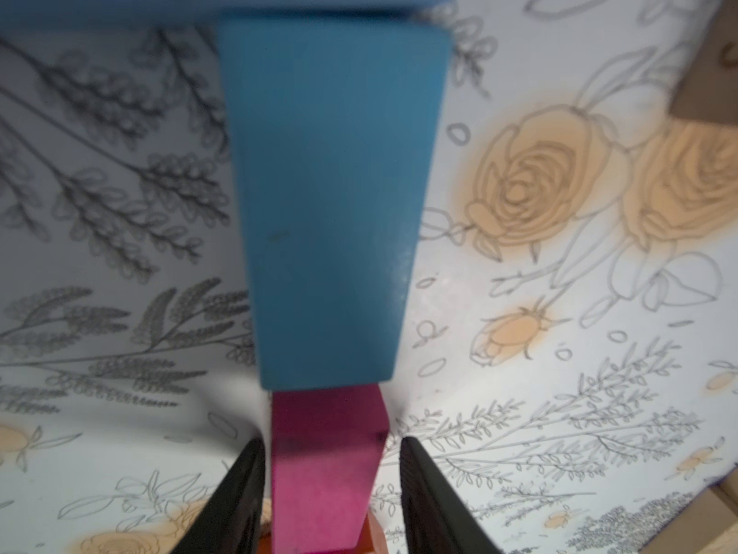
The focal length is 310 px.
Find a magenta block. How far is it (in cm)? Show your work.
Position in the image: (324, 466)
Opposite edges: (271, 469), (377, 469)
Apparent size = 377 - 271 = 106 px
True size ≈ 2.7 cm
Depth = focal length * true size / apparent size = 310 * 2.7 / 106 = 7.9 cm
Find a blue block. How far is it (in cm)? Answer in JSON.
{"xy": [331, 200], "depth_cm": 4.5}
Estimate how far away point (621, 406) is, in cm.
10.7
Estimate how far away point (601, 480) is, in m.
0.134
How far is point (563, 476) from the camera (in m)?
0.128
